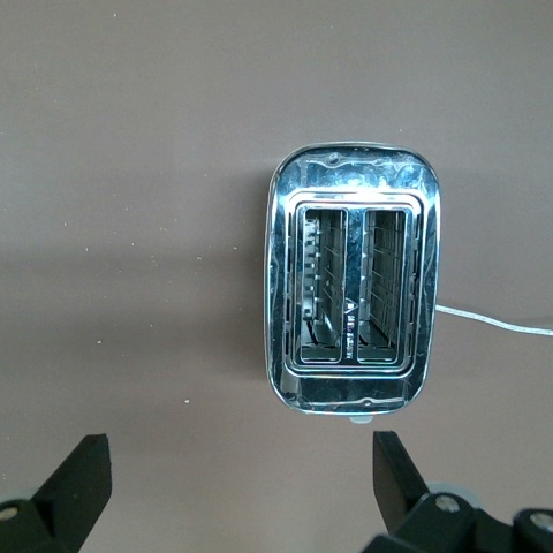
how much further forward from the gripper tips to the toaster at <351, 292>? 239 mm in the pointing direction.
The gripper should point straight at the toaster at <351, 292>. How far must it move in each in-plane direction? It needs 85 mm right and 20 mm up.
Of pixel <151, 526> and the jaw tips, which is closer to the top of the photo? The jaw tips are nearer the top of the photo than pixel <151, 526>.
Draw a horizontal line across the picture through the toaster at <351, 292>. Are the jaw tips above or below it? In the picture, the jaw tips are below the toaster at <351, 292>.
